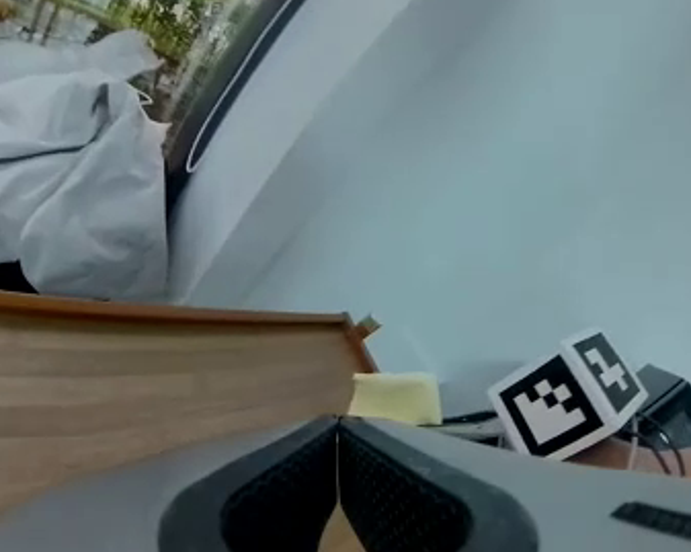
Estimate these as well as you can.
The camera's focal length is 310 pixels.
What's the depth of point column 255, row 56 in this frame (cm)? It's 44.1 cm away.
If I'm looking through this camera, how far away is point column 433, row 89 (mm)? Estimated at 400 mm.
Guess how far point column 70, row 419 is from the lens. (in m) Roughly 0.151 m.
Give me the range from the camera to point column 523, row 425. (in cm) Close to 17.7 cm.
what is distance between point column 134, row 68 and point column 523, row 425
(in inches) Roughly 34.8 in.
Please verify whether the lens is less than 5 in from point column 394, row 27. No
